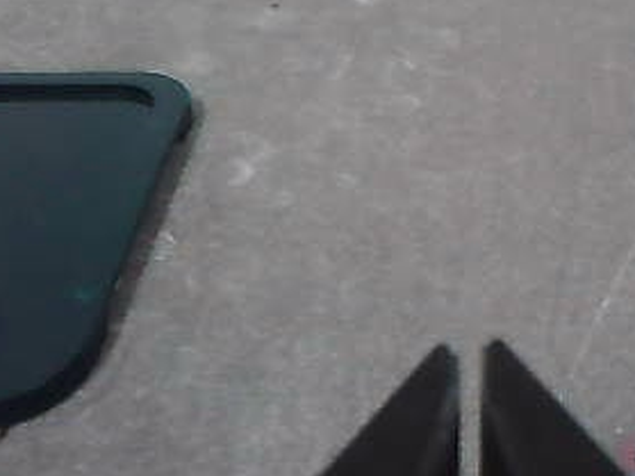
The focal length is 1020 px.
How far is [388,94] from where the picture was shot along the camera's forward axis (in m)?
0.390

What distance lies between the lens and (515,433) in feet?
0.321

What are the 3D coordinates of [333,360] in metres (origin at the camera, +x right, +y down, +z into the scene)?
(0.005, 0.033, 0.285)

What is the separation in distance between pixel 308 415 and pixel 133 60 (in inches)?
7.91

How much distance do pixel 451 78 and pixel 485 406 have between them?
0.303 meters

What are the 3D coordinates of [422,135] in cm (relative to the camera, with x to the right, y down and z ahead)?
(3.7, -3.7, 36.6)

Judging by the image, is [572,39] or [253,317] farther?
[572,39]

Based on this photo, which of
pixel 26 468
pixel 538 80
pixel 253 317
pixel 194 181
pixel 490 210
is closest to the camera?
pixel 26 468

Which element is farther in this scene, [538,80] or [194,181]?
[538,80]

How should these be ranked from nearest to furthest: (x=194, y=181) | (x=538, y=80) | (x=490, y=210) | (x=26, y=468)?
(x=26, y=468) < (x=490, y=210) < (x=194, y=181) < (x=538, y=80)

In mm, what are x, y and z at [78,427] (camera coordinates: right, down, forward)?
(-59, 47, 276)

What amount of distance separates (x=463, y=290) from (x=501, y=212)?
1.53 inches

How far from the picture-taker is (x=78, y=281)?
0.312 metres

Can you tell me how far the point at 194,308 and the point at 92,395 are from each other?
1.47 inches

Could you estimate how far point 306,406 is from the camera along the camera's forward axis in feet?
0.898

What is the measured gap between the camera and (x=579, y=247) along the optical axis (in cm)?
31.3

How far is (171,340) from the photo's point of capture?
29.7 cm

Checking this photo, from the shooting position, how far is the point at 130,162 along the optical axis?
0.357 m

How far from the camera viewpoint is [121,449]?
0.269 metres

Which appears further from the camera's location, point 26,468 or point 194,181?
point 194,181

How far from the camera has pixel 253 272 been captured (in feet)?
1.034

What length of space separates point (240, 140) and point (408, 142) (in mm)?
60

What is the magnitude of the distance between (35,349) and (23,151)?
0.328 ft
